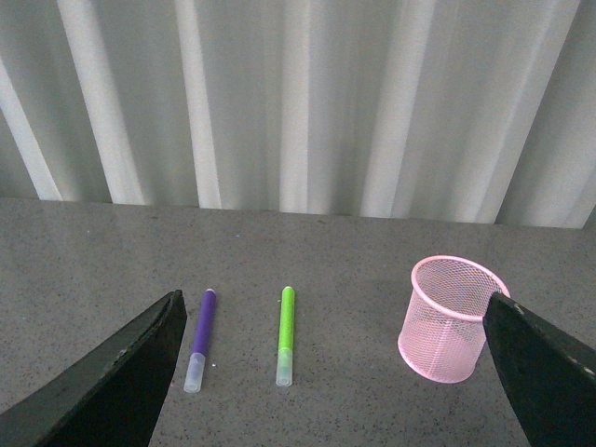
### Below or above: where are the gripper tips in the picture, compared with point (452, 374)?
Above.

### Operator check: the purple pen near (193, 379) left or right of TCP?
Left.

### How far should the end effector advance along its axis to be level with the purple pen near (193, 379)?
0.160 meters.

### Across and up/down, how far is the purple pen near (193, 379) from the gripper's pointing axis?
Left 0.110 meters, down 0.235 meters.

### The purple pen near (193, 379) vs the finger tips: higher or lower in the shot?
Lower.

